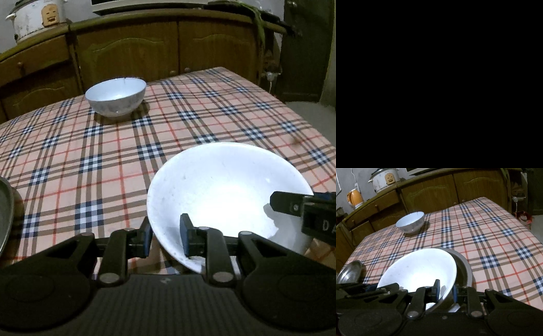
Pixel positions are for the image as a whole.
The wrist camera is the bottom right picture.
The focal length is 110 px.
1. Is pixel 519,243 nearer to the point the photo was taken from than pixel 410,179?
Yes.
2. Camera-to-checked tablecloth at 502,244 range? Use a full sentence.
The z-distance from the camera to the checked tablecloth at 502,244 is 25.9 cm.
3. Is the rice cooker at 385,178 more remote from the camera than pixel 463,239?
Yes.
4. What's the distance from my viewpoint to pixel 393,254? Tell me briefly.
Pixel 393,254 appears at a camera distance of 37.4 cm.
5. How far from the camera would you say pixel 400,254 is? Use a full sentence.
Relative to the camera, pixel 400,254 sits at a depth of 36.2 cm.
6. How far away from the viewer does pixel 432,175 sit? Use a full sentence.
Seen from the camera, pixel 432,175 lies at a depth of 56.9 cm.
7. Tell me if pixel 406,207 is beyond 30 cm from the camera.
Yes.
